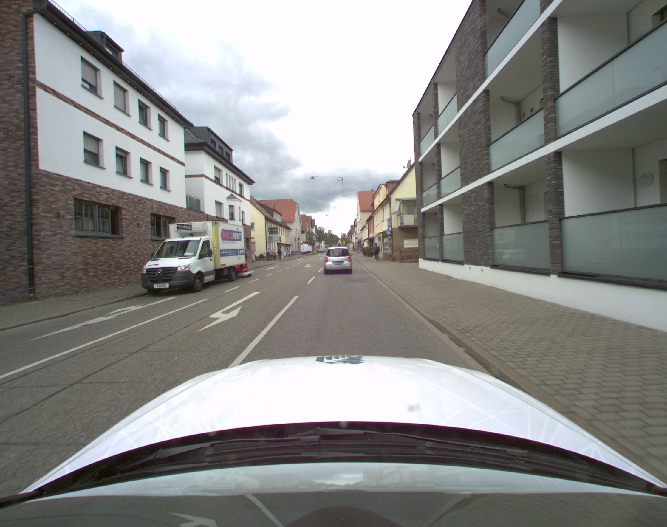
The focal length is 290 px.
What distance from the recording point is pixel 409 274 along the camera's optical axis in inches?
577

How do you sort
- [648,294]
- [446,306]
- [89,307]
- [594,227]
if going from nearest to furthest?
1. [648,294]
2. [594,227]
3. [446,306]
4. [89,307]

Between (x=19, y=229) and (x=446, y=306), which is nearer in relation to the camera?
(x=446, y=306)

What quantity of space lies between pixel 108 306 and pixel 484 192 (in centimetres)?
1281

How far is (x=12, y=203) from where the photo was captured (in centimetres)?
970

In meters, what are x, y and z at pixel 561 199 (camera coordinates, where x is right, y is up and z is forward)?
(4.97, 1.38, 6.21)

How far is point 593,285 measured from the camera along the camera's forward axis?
5.44 m

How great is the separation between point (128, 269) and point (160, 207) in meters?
4.22

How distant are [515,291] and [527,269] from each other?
2.38 ft

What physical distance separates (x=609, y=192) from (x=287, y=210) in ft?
218

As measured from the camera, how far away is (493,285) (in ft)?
29.8

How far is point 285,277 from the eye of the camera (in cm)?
1596

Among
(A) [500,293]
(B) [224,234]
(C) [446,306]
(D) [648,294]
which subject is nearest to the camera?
(D) [648,294]

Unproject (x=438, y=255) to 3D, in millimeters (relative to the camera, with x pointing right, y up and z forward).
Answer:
(5299, 389, 14520)

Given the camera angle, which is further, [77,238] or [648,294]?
[77,238]

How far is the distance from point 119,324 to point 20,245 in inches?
248

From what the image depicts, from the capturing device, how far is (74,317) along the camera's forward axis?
27.4 feet

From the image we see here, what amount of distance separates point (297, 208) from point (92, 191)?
6334 centimetres

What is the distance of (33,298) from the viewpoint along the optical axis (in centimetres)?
961

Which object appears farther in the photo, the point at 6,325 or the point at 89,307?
the point at 89,307

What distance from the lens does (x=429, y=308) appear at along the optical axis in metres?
7.07

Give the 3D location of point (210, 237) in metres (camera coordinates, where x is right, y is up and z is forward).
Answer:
(-5.58, 1.18, 13.11)

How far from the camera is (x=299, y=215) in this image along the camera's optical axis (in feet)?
249
